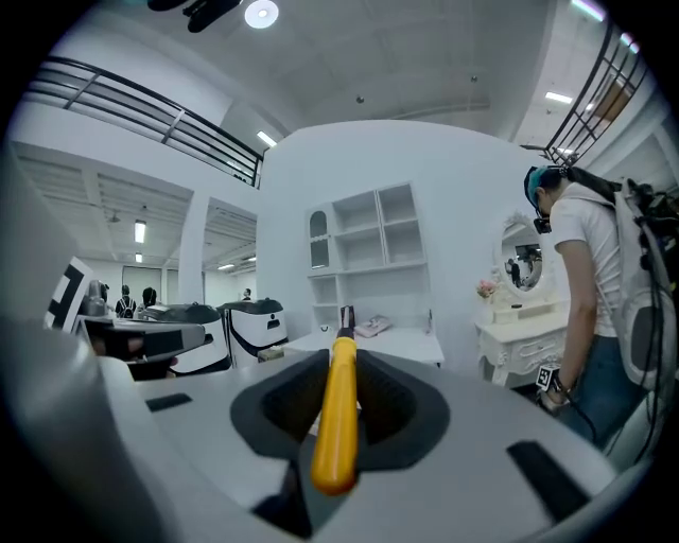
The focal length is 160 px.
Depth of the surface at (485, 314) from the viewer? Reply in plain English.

The estimated depth of the surface at (485, 314) from the camera is 0.954 m.

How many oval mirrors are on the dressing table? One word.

One

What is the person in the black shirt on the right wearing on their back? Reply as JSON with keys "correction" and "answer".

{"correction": "The person on the right is wearing a white shirt, not a black one", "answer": "a backpack"}

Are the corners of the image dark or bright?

Dark, from the fisheye lens

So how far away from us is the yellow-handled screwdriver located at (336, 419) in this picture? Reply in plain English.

Looking through the camera, the yellow-handled screwdriver located at (336, 419) is about 0.066 m away.

